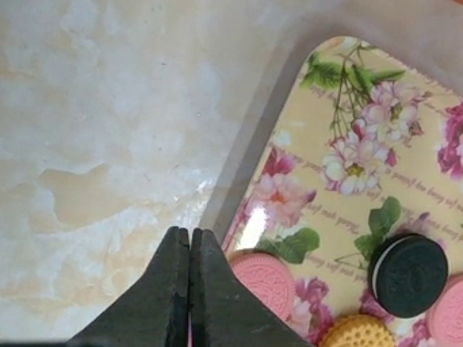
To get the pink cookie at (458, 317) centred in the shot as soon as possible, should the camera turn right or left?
right
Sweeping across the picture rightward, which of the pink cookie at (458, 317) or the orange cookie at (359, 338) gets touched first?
the orange cookie
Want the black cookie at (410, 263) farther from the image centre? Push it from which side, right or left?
left
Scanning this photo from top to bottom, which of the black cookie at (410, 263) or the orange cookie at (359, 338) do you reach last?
the orange cookie
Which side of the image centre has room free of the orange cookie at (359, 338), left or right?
left
